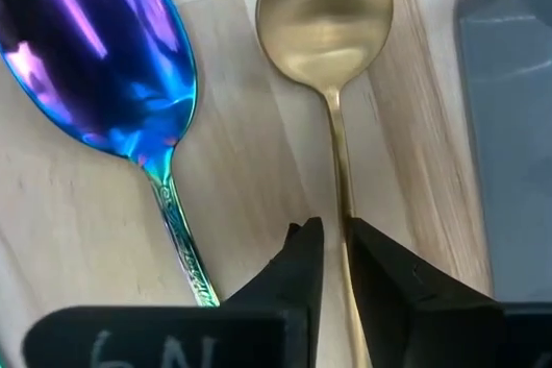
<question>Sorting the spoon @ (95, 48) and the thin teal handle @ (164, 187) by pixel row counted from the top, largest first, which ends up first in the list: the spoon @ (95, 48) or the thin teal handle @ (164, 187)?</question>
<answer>The thin teal handle</answer>
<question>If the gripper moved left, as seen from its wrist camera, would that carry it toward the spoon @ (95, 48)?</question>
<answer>Yes</answer>
